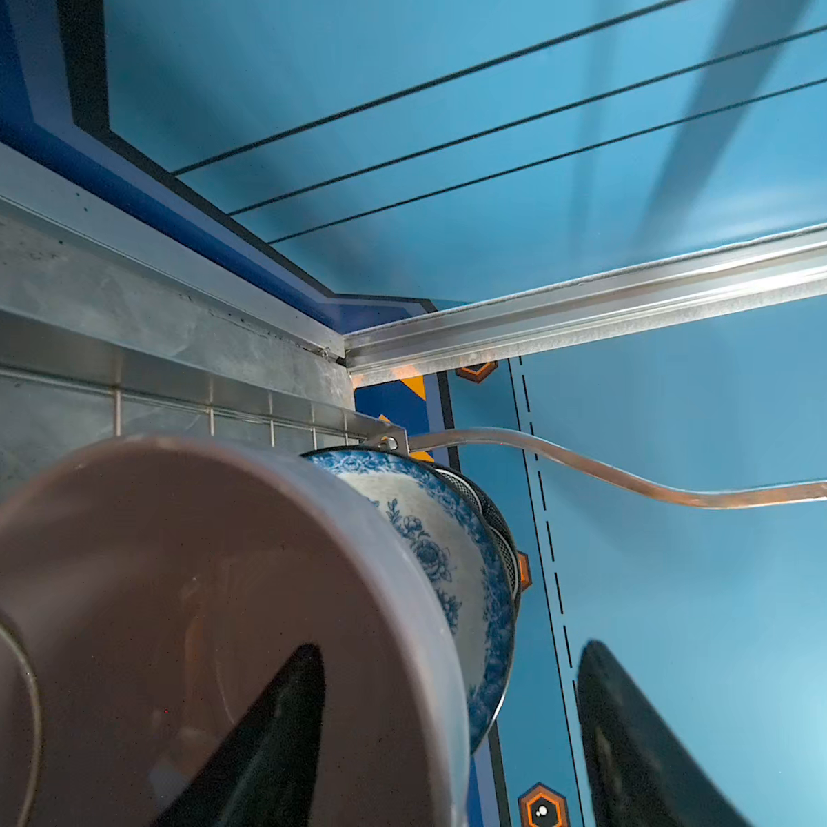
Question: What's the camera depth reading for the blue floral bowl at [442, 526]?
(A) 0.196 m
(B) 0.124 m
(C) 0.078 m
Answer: (A)

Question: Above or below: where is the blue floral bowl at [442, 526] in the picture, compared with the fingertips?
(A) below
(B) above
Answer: (B)

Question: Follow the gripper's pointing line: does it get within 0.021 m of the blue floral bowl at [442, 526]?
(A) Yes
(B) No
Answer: (B)

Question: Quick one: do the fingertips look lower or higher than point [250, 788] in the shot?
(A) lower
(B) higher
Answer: (B)

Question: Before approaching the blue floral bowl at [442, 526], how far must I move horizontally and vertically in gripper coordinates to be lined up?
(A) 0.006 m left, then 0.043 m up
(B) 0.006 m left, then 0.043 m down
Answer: (B)

